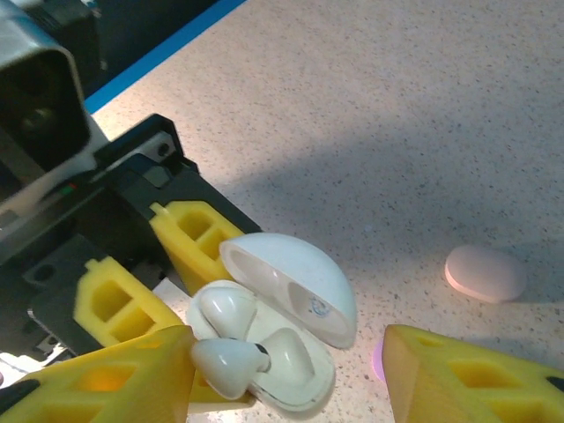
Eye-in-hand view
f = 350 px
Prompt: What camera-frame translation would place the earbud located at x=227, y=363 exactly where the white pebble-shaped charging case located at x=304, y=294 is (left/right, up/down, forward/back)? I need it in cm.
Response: 1.9 cm right; 1.6 cm up; 0.6 cm forward

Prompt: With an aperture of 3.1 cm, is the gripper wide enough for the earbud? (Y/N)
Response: Y

